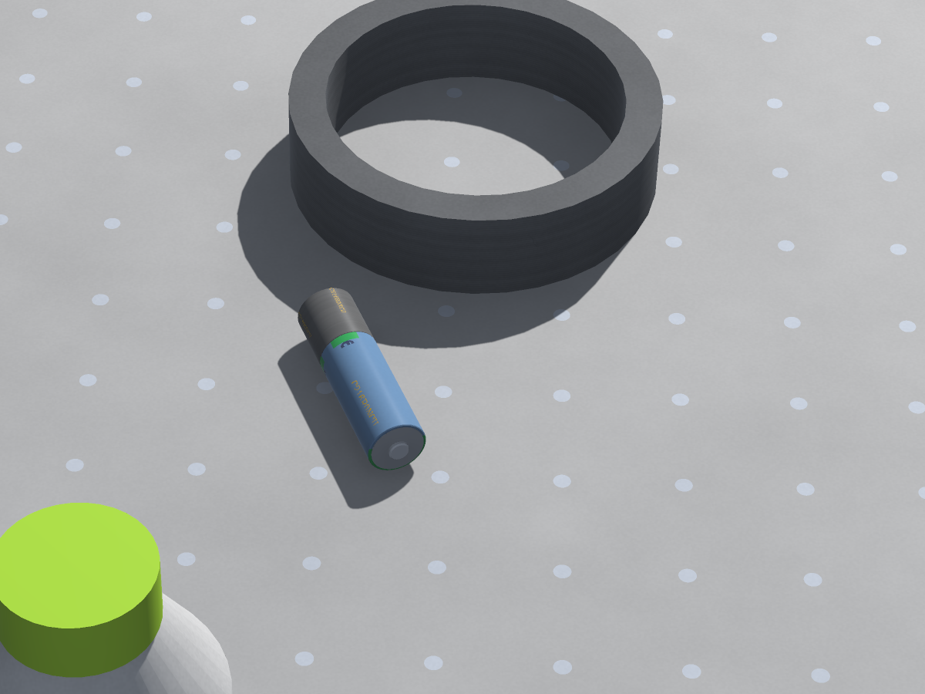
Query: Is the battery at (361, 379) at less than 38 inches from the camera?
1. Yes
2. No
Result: 1. Yes
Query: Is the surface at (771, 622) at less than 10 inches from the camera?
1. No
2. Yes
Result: 1. No
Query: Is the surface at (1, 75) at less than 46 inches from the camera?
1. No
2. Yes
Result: 2. Yes
